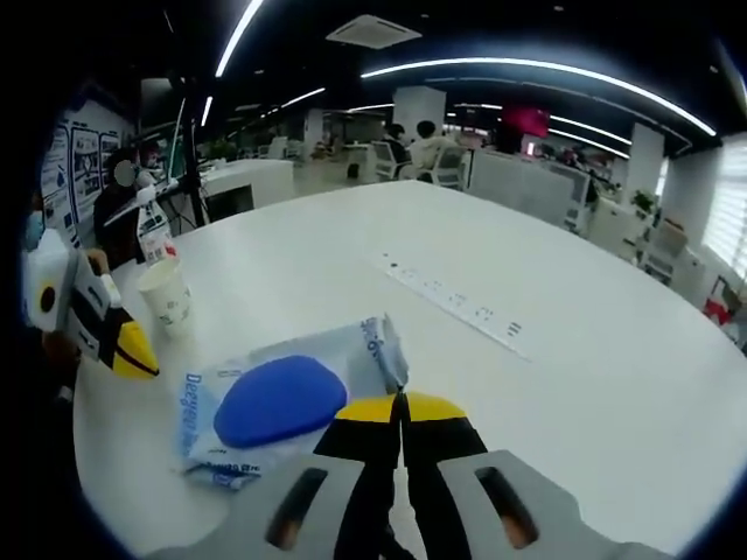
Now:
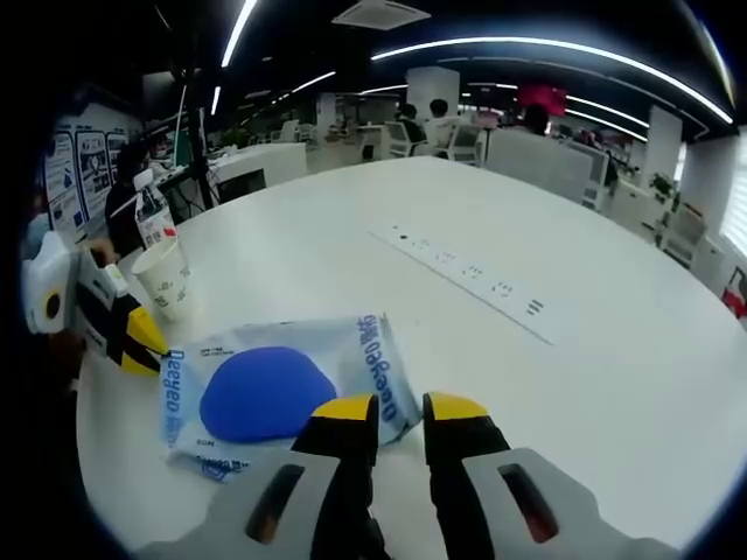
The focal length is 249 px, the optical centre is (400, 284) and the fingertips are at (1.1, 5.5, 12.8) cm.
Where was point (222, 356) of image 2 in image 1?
[238, 375]
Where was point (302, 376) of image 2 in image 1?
[316, 379]
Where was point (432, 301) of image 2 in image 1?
[423, 325]
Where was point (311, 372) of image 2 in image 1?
[323, 375]
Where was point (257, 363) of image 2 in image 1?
[273, 372]
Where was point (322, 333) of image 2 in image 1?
[329, 338]
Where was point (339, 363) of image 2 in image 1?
[347, 364]
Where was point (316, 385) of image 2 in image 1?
[329, 387]
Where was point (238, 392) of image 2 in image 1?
[255, 401]
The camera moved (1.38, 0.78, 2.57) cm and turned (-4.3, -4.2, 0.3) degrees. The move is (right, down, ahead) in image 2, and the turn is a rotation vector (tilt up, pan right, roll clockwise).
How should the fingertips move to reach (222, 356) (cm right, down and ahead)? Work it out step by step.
In image 1: (238, 375)
Lens distortion: too large to triangulate
Depth: about 17.0 cm
Right of the camera: about -15.7 cm
Down from the camera: about 6.4 cm
Offset = (right, down, depth) - fingertips = (-15.7, 6.4, 17.0) - (1.1, 5.5, 12.8) = (-16.8, 0.9, 4.2) cm
Between the fingers? no
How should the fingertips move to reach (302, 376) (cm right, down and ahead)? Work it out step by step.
In image 1: (316, 379)
Lens distortion: small
With the camera's turn undone = (316, 379) rotated by (4.3, 4.2, -0.3) degrees = (338, 357)
Shift in x = 338 - 302 = 36 px
Pixels from centre = 338 - 400 = -62 px
Depth = (focal length * move right - pixels from centre * move ahead) / shift = (249 * 1.38 - (-62) * 2.57) / 36 = (343.62 - (-159.34)) / 36 = 502.96 / 36 = 14.0 cm
Right of the camera: about -6.1 cm
Down from the camera: about 5.8 cm
Offset = (right, down, depth) - fingertips = (-6.1, 5.8, 14.0) - (1.1, 5.5, 12.8) = (-7.2, 0.3, 1.2) cm
Between the fingers? no
